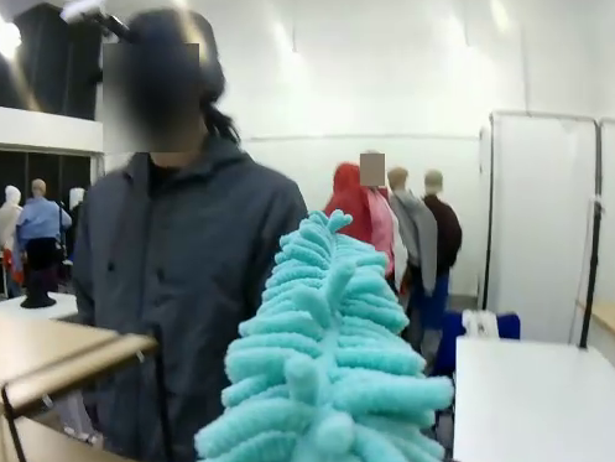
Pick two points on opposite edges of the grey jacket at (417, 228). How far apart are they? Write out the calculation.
Physical span ≈ 72.9 cm
Edge pixels: (405, 190), (435, 281)
Span in the image = √((435 − 405)² + (281 − 190)²) = 96 px
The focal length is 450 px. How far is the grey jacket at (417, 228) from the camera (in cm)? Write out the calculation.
Distance = focal length × physical span / span in the image = 450 × 72.9 / 96 = 341.7 cm
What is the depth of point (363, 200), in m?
2.44
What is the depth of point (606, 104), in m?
4.75
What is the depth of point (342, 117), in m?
6.05
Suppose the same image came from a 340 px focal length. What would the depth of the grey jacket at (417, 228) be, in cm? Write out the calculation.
Distance = focal length × physical span / span in the image = 340 × 72.9 / 96 = 258.2 cm
